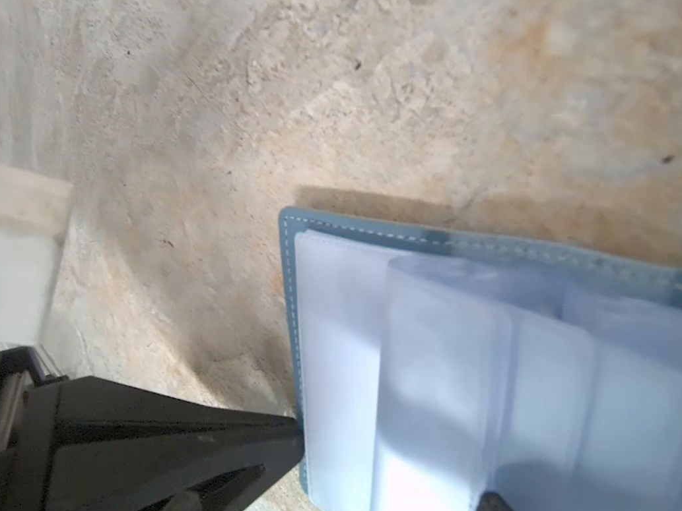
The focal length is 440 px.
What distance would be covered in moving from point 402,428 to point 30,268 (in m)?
0.083

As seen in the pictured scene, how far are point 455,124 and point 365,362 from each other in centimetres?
6.6

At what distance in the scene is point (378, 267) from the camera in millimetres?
120

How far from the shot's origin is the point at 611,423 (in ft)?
0.267

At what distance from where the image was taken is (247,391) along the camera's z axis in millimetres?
188

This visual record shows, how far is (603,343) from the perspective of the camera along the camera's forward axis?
0.080 meters

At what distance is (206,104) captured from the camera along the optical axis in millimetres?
168

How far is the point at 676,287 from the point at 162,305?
0.694 ft

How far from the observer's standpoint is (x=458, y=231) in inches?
4.24

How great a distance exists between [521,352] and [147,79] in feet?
0.599

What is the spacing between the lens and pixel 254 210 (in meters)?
0.161

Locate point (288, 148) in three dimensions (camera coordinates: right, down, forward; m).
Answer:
(-0.018, -0.032, 0.143)

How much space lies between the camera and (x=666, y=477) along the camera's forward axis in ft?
0.258

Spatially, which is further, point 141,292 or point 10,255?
point 141,292

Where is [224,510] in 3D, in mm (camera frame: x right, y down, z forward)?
(-40, 82, 149)

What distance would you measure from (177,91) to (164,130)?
0.064 ft

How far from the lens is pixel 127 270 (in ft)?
0.811

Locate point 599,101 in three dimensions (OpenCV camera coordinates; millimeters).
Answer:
(48, -27, 86)

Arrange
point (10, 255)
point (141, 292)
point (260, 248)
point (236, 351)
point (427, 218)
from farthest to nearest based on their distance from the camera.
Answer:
1. point (141, 292)
2. point (236, 351)
3. point (260, 248)
4. point (427, 218)
5. point (10, 255)

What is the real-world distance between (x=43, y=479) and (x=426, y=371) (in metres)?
0.102

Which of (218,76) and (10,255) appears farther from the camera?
(218,76)

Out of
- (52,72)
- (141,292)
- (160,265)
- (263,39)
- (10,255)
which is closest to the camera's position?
(10,255)

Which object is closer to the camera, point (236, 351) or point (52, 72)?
point (236, 351)
